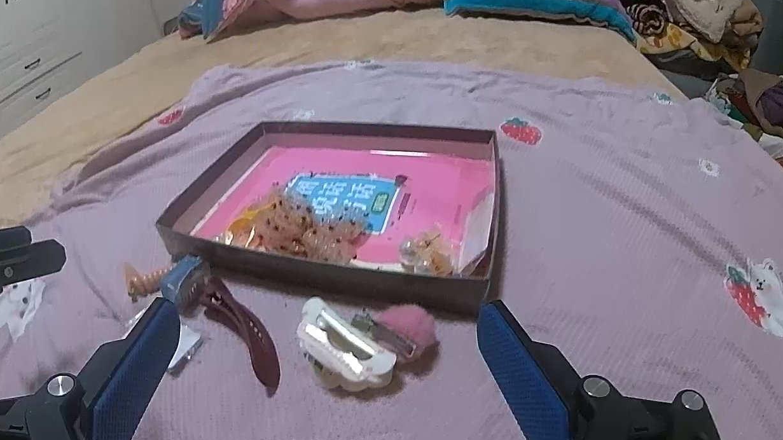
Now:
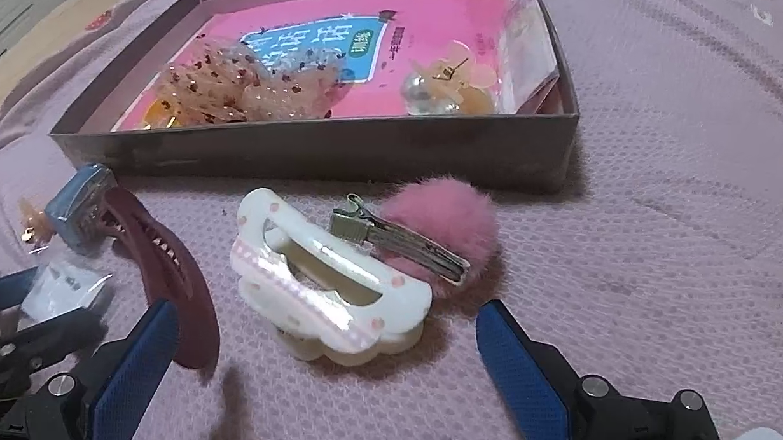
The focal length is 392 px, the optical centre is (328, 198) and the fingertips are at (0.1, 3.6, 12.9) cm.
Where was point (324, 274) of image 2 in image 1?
[346, 344]
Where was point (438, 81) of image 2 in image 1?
[420, 248]
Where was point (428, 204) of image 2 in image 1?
[400, 317]
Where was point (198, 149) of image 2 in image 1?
[274, 265]
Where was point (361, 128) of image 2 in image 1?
[372, 272]
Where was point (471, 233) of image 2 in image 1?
[419, 333]
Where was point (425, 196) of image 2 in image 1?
[399, 313]
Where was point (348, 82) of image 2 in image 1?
[368, 232]
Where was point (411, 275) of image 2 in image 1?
[387, 349]
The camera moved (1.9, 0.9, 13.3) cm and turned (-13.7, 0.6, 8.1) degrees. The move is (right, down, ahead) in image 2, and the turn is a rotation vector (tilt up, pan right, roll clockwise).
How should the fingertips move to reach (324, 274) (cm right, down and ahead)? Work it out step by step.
In image 1: (346, 344)
Lens distortion: too large to triangulate
Estimated depth ≈ 12.0 cm
Right of the camera = (x − centre x) × depth ÷ focal length = (324 − 328) × 12.0 ÷ 392 = -0.1 cm
Down from the camera = (y − centre y) × depth ÷ focal length = (274 − 198) × 12.0 ÷ 392 = 2.3 cm
From the fingertips = (right, down, depth) − fingertips = (-0.1, 2.3, 12.0) − (0.1, 3.6, 12.9) = (-0.2, -1.3, -0.9) cm
Between the fingers? maybe
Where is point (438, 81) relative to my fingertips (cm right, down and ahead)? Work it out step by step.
In image 1: (420, 248)
Lens distortion: too large to triangulate
Estimated depth ≈ 16.2 cm
Right of the camera ≈ 4.9 cm
Down from the camera ≈ -5.2 cm
From the fingertips = (right, down, depth) − fingertips = (4.9, -5.2, 16.2) − (0.1, 3.6, 12.9) = (4.8, -8.8, 3.3) cm
Between the fingers? no
